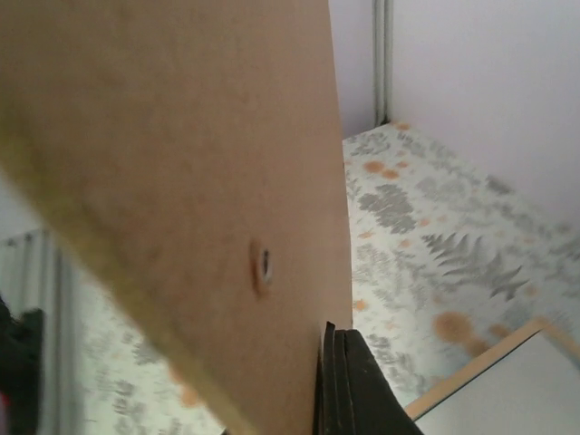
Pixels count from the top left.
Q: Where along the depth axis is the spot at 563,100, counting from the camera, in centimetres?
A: around 49.6 centimetres
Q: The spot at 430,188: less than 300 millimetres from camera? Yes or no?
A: no
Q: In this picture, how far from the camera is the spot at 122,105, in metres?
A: around 0.047 metres
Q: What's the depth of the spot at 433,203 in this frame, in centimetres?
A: around 64.7 centimetres
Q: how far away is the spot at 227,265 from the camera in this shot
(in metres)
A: around 0.064 metres
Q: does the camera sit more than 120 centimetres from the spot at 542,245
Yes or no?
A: no
